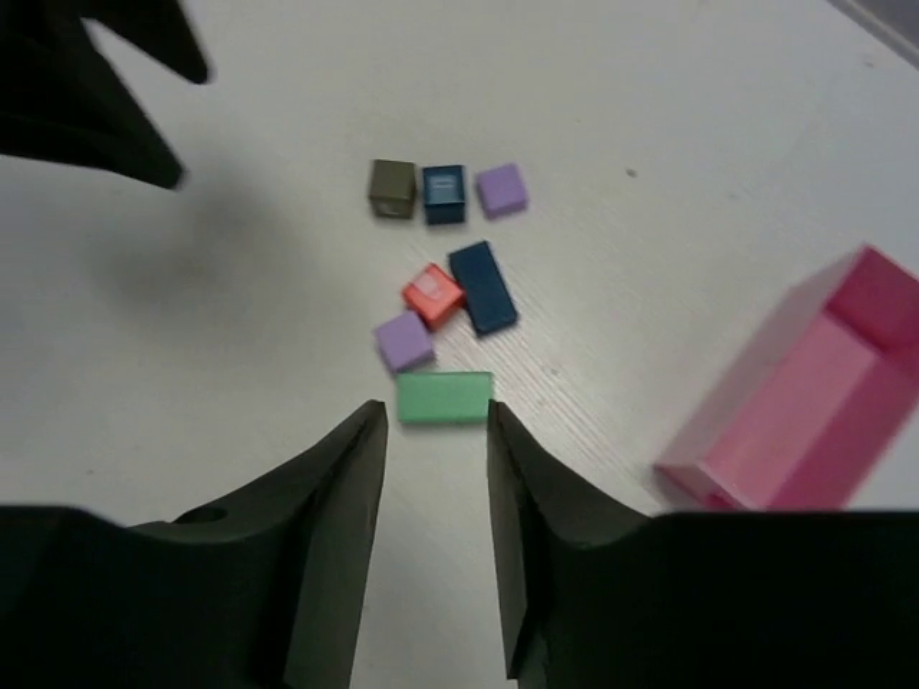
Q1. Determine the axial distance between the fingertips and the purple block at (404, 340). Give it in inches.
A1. 5.8

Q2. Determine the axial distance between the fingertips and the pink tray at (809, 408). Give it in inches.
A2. 4.9

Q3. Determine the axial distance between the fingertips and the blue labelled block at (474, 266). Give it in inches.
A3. 7.9

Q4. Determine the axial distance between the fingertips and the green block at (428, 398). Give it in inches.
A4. 4.5

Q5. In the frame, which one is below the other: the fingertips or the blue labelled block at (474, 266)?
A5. the fingertips

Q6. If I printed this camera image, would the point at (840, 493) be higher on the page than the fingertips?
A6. no

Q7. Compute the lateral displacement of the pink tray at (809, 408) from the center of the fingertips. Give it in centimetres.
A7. right: 23.6

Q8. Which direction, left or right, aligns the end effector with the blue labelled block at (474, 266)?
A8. right

